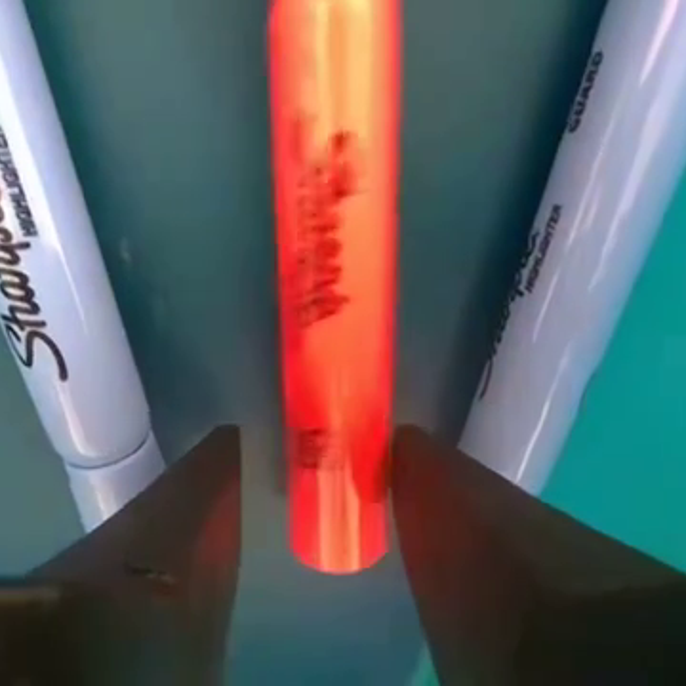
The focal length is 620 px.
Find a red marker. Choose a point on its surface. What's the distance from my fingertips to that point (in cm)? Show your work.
Where the fingertips would meet: at (321, 452), depth: about 10.9 cm
Red marker: at (334, 269), depth: about 8.7 cm
Forward = object depth - fingertip depth = 8.7 - 10.9 = -2.2 cm
Right of the fingertips: about 0.0 cm
Down from the fingertips: about -2.9 cm
Distance = sqrt(forward^2 + right^2 + down^2) = sqrt((-2.2)^2 + 0.0^2 + (-2.9)^2) = 3.6 cm
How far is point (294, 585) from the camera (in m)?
0.135
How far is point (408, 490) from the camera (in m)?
0.094
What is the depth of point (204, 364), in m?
0.113
